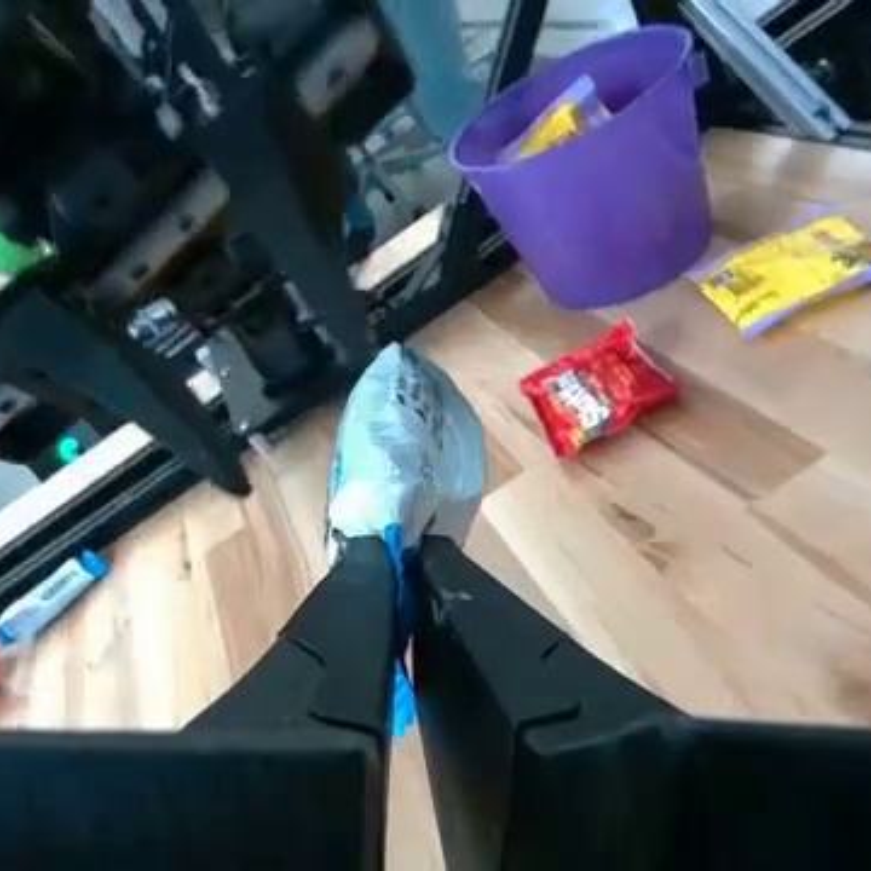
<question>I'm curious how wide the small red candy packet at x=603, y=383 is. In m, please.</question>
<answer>0.065</answer>
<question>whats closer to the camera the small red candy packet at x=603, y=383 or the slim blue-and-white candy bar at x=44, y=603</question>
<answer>small red candy packet</answer>
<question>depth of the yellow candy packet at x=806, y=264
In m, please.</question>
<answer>0.402</answer>
